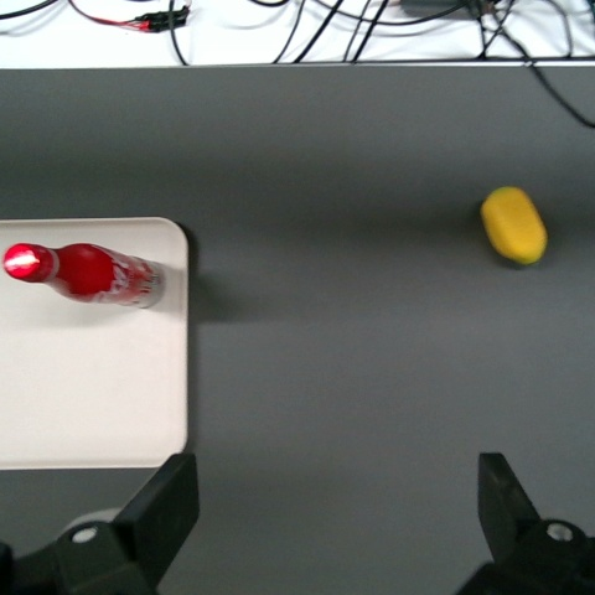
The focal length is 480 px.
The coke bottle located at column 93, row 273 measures 4.7 centimetres across.
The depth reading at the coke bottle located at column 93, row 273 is 39.8 centimetres.
